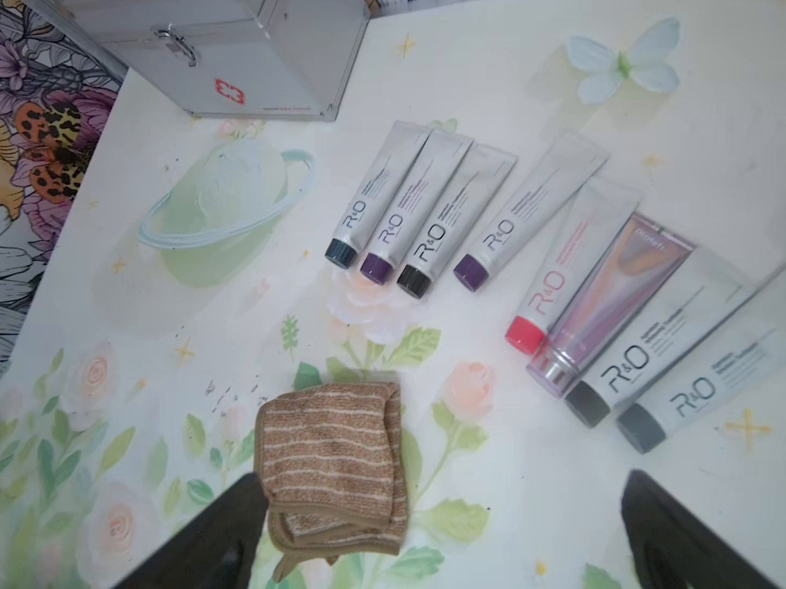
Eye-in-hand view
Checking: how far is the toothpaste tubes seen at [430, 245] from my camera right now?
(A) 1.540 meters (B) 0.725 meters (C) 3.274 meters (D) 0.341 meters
(D)
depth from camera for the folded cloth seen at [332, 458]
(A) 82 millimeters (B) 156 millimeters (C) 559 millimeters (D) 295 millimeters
(D)
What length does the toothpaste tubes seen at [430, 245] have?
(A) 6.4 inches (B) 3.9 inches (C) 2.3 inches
(A)
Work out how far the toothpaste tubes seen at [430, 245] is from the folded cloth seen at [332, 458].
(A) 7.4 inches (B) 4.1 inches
(A)
